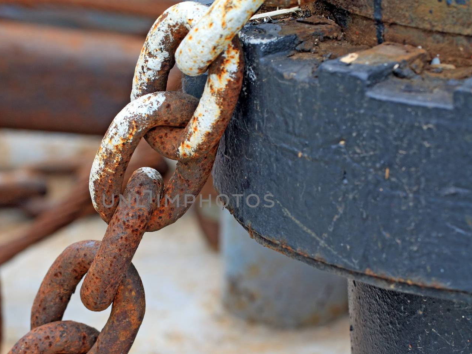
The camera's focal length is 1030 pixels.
In the real scene, pixel 454,57 and the corroded metal link at 121,238 are separated by 0.224m, point to point.
By my estimate, the corroded metal link at 121,238 is 0.633m from the camera.
Taking depth into account, pixel 260,100 and pixel 142,218 are 0.102m apart.
Seen from the camera, pixel 260,100 lies at a depth of 0.608m.
From where the picture was taken, pixel 454,57 is about 0.596m away.
In this image, the depth of pixel 415,174 is roughly 0.559m.
The distance from the camera to pixel 142,218 is 0.632m.
